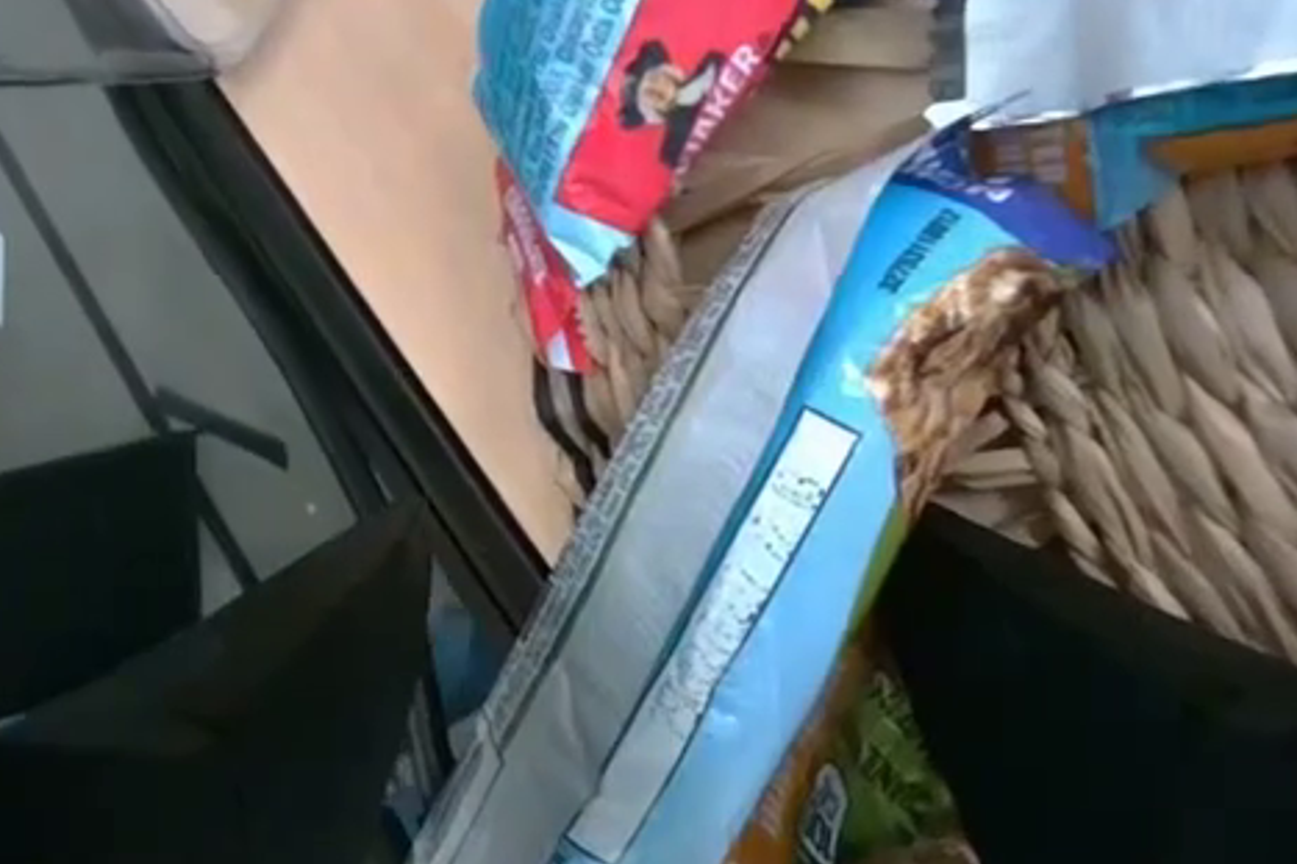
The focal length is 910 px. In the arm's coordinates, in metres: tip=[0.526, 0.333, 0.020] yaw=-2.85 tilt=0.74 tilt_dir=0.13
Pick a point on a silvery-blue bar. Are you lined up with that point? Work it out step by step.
Silvery-blue bar: at (712, 612)
Where the gripper would land if lowered straight down: (656, 530)
Error right in the picture ≈ 0.022 m
Error up in the picture ≈ 0.007 m (measured in the arm's xy plane; from this camera angle, the point appears below the landing spot)
Picture right, in the arm's axes = (cos(yaw), sin(yaw)) = (cos(-2.85), sin(-2.85)) = (-0.958, -0.287)
Picture up, in the arm's axes = (-sin(yaw), cos(yaw)) = (0.287, -0.958)
Move = error right * picture right + error up * picture up = 0.022 * (-0.958, -0.287) + 0.007 * (0.287, -0.958) = (-0.019, -0.013) m
Goal = tip + move = (0.526, 0.333) + (-0.019, -0.013) = (0.507, 0.320) m
Length of the move = sqrt((-0.019)^2 + (-0.013)^2) = 0.023 m
Lined up (within 0.02 m)? 0.023 >= 0.02, so no
